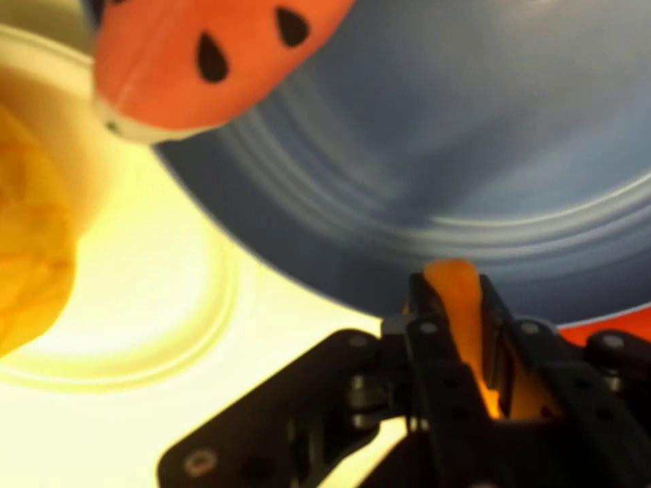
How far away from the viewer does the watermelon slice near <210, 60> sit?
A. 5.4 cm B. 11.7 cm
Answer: B
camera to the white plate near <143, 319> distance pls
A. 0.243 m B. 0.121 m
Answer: A
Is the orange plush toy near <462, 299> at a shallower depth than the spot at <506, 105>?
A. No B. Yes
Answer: B
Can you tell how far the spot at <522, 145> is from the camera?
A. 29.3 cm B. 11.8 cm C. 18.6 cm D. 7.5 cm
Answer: C
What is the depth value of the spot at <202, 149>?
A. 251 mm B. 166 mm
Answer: B
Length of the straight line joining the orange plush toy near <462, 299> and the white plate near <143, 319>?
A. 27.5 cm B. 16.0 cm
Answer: B
